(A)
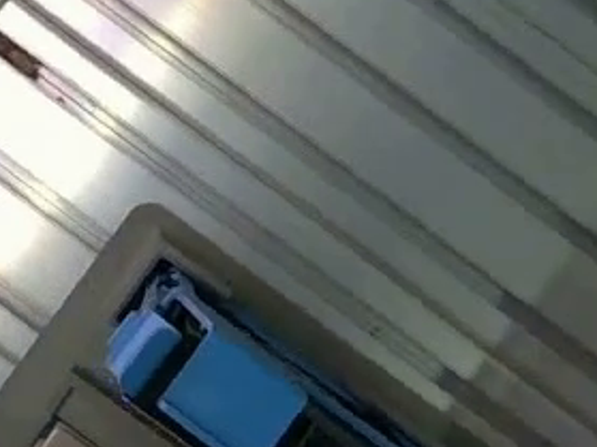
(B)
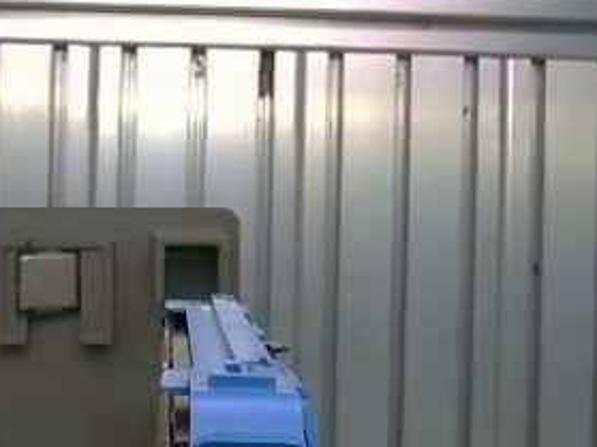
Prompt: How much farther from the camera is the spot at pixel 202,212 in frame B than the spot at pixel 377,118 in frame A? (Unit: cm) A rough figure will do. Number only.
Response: 13

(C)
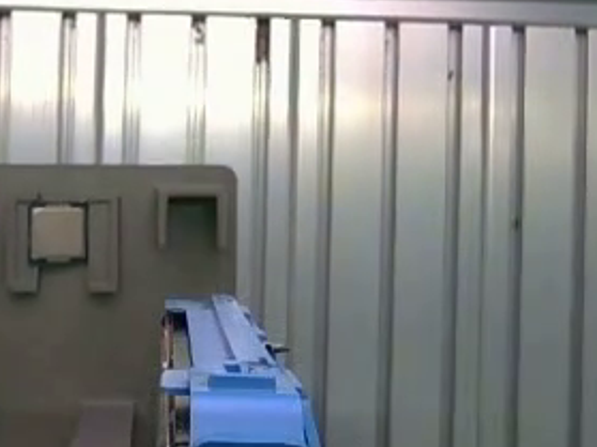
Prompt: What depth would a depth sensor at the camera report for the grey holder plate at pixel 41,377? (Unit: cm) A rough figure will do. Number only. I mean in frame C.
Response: 50

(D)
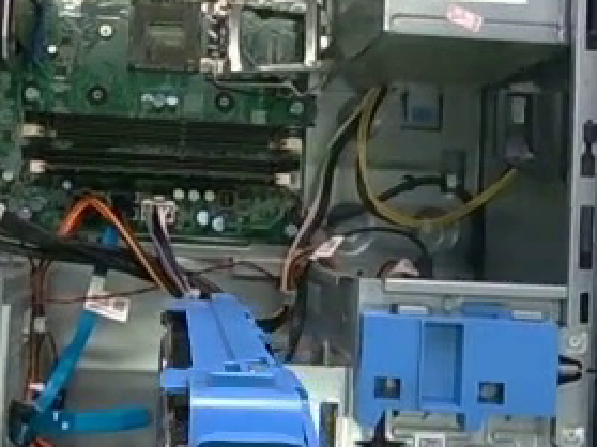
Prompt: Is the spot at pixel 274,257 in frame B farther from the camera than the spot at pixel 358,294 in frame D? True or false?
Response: true

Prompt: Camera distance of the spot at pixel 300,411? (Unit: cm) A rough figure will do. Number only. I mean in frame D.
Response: 13

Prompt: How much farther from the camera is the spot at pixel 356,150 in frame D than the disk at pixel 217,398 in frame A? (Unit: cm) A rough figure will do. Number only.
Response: 32

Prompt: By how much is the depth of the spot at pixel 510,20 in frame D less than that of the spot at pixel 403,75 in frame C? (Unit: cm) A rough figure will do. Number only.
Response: 16

